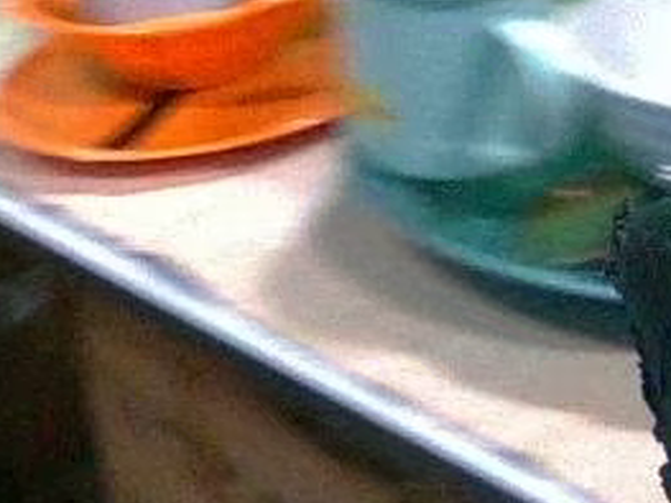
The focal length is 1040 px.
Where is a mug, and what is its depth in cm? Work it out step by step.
Pixel: (447, 105)
Edges: (345, 40), (562, 40)
Size in pixels = 562 − 345 = 217 px
True size ≈ 7.2 cm
Distance from the camera = focal length × true size / size in pixels = 1040 × 7.2 / 217 = 34.5 cm
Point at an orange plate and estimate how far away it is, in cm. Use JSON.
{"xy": [59, 105], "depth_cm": 50.2}
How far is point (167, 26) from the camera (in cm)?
46.4
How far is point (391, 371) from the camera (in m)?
0.32
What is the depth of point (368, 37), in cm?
34.8
